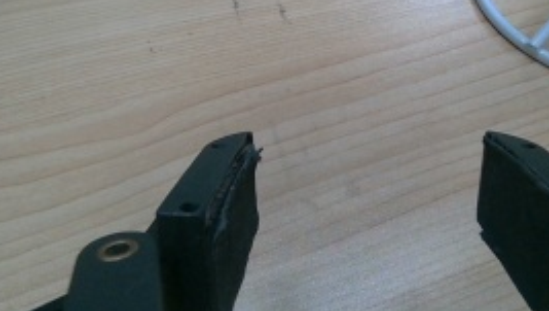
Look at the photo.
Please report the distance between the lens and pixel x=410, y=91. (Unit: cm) The camera is 17.8 cm from pixel x=410, y=91.
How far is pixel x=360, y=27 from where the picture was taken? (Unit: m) I'd estimate 0.200 m.
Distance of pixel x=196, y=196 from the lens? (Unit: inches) Depth: 3.0 in.
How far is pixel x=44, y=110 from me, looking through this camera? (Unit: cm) It's 18.9 cm away.
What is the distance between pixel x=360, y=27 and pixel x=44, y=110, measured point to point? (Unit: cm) About 13.9 cm.
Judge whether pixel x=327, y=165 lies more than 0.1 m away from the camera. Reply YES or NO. YES.
